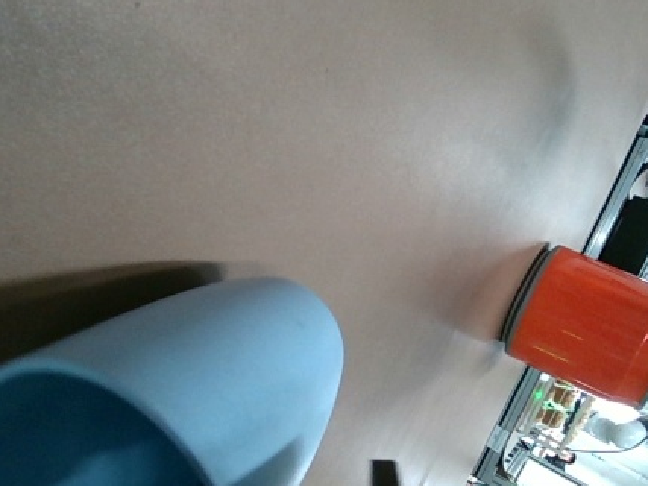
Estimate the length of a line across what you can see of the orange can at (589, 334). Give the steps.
True size ≈ 16.6 cm
Endpoints: (567, 381), (619, 271)
Apparent size = sqrt((619 - 567)^2 + (381 - 271)^2) = 122 px
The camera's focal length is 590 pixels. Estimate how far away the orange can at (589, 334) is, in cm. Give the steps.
Depth = focal length * true size / apparent size = 590 * 16.6 / 122 = 80.3 cm
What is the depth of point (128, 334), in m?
0.136
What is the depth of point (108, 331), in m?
0.138
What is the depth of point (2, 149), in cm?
12.4
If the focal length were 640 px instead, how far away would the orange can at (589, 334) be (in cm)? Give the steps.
Depth = focal length * true size / apparent size = 640 * 16.6 / 122 = 87.1 cm
